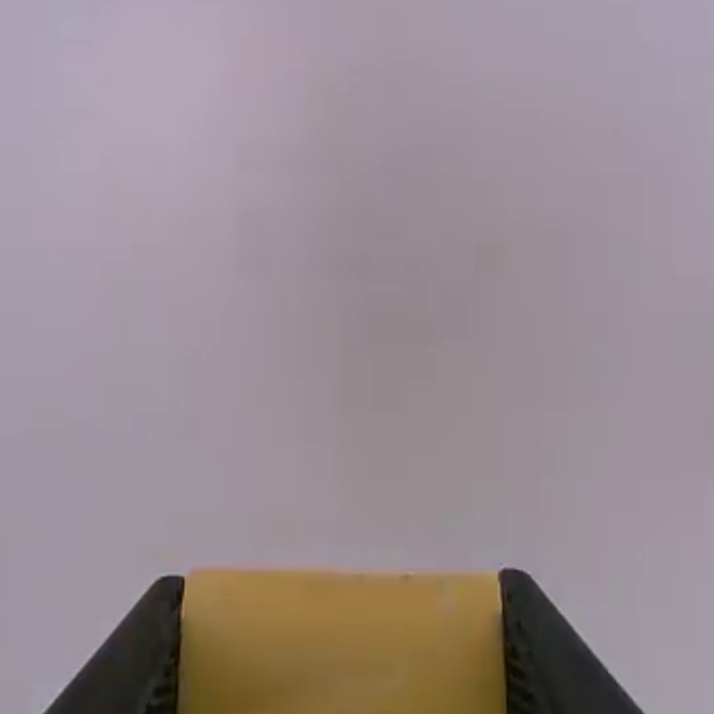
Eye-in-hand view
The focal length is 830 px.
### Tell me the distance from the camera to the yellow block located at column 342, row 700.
about 7.8cm

